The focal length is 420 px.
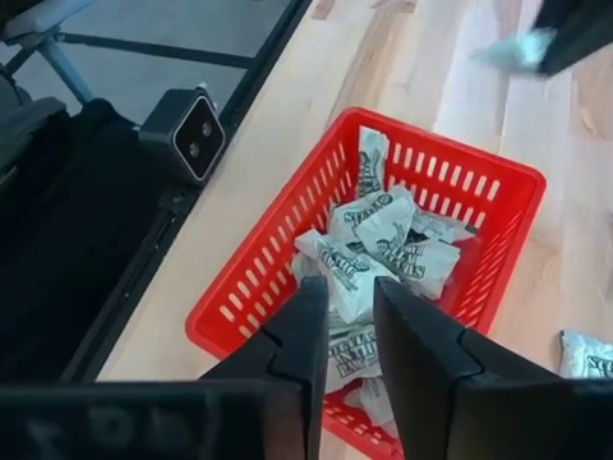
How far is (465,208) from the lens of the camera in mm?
235

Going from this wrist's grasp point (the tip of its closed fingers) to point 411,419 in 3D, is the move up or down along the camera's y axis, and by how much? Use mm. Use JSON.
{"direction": "down", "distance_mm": 18}

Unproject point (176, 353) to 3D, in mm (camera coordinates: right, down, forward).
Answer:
(-71, 68, 232)

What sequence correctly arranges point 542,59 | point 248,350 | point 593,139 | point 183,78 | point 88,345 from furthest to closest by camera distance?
point 183,78
point 593,139
point 88,345
point 542,59
point 248,350

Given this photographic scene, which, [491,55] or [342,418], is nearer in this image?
[342,418]

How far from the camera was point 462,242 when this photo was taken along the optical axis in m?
0.237

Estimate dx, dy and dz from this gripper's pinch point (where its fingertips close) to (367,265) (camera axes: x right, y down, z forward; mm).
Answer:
(17, 0, 101)

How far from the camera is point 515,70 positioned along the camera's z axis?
0.313m

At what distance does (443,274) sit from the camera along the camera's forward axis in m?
0.203

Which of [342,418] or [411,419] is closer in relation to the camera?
[411,419]

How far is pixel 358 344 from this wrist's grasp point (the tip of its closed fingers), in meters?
0.096

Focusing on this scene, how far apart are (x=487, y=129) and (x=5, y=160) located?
54.4 centimetres

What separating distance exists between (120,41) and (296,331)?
6.501 ft

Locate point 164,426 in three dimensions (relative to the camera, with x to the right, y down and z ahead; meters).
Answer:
(-0.012, 0.016, 0.035)

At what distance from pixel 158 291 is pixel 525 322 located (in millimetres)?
209

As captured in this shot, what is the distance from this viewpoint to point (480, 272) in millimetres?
216

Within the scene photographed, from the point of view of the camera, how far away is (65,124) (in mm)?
511

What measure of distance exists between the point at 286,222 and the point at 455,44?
233mm

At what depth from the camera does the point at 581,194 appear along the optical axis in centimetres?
25.3

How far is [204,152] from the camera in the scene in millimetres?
275

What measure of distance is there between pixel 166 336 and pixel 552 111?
29.7 centimetres

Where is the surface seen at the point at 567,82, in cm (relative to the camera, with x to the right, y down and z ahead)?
(19.5, -11.0, 30.2)

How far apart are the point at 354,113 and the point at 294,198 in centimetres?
6.2

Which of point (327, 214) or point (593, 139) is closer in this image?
point (327, 214)

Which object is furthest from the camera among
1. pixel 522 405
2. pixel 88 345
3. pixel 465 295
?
pixel 88 345

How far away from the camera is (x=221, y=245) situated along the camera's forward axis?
26.5 centimetres

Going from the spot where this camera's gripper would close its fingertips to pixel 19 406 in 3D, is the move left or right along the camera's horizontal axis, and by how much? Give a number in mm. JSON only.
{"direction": "left", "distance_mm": 37}
